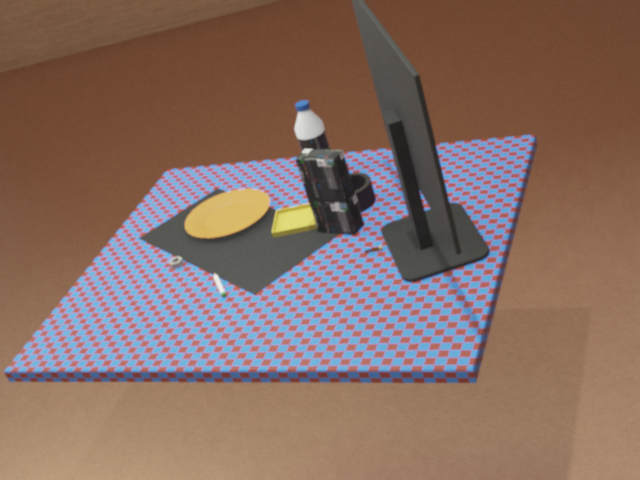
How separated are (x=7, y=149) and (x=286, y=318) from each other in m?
3.307

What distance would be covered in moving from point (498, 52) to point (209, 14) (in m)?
2.083

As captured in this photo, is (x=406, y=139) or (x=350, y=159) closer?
(x=406, y=139)

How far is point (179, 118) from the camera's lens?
4.478 m

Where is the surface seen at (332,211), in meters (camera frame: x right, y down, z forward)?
(0.025, -0.057, 1.988)

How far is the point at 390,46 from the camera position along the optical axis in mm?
1589

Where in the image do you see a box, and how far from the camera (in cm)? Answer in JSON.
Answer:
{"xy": [330, 191], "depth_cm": 195.8}

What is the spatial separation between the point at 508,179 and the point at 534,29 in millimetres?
2405

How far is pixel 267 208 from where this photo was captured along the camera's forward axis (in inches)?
85.03

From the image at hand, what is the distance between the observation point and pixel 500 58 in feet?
13.371

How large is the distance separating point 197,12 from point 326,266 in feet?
13.067

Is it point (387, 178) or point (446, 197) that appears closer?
point (446, 197)

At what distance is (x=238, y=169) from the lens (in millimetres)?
2405

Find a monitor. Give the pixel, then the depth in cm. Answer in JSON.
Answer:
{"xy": [415, 166], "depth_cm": 176.7}

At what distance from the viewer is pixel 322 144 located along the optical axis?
7.218ft

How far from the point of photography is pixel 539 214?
118.95 inches

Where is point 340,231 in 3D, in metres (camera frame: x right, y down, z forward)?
(0.042, -0.017, 2.010)

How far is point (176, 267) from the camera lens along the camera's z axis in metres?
2.079

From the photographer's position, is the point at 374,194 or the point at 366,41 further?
the point at 374,194
